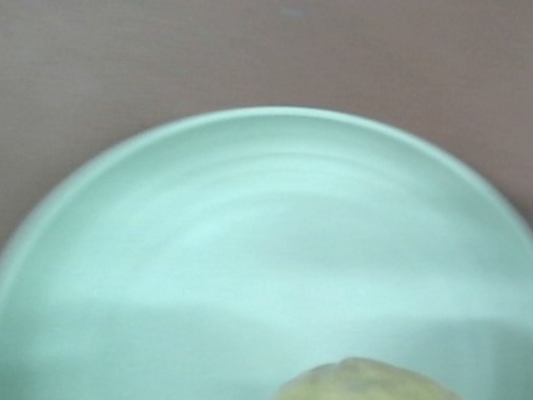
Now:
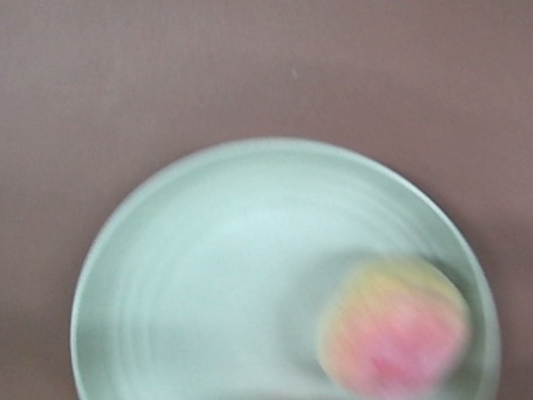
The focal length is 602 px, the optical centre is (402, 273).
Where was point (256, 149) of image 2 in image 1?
[243, 122]
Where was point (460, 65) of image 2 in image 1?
[523, 4]
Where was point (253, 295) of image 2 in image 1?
[241, 328]
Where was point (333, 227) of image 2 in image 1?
[352, 231]
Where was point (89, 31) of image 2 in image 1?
out of view
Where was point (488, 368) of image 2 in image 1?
out of view
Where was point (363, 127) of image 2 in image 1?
[390, 92]
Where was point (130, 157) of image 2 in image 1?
[59, 138]
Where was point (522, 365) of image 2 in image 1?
out of view
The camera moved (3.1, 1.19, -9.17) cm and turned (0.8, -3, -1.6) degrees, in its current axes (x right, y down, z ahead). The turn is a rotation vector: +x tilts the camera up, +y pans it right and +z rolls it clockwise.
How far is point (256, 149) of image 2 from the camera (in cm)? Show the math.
Match in image 1: (243, 122)
Lens distortion: small
Without the rotation = (243, 122) rotated by (-0.8, 3, 1.6) degrees = (281, 129)
Parallax in x = 281 - 256 = 25 px
Pixels from centre = 281 - 402 = -121 px
Depth = (focal length · move right - pixels from centre · move ahead) / parallax = (602 · 3.1 - (-121) · (-9.17)) / 25 = (1866.2 - 1109.57) / 25 = 756.63 / 25 = 30.3 cm
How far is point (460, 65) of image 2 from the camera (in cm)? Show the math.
Match in image 1: (523, 4)
Lens distortion: small
Without the rotation = (523, 4) rotated by (-0.8, 3, 1.6) degrees = (563, 15)
Parallax in x = 563 - 460 = 103 px
Pixels from centre = 563 - 402 = 161 px
Depth = (focal length · move right - pixels from centre · move ahead) / parallax = (602 · 3.1 - 161 · (-9.17)) / 103 = (1866.2 - (-1476.37)) / 103 = 3342.57 / 103 = 32.5 cm
